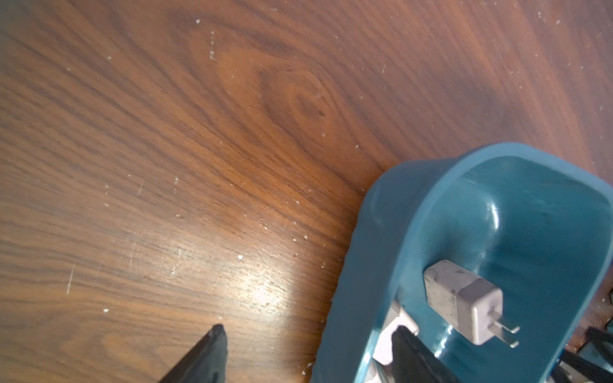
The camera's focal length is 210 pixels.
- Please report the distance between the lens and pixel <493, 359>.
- Maybe 18.7 centimetres.
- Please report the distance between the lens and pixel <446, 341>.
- Maybe 21.6 centimetres.
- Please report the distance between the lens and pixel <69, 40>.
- Maybe 9.5 centimetres.
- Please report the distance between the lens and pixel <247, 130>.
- Maybe 12.4 centimetres.
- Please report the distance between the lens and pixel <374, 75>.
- Maybe 13.5 centimetres.
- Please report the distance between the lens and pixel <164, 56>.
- Maybe 10.6 centimetres.
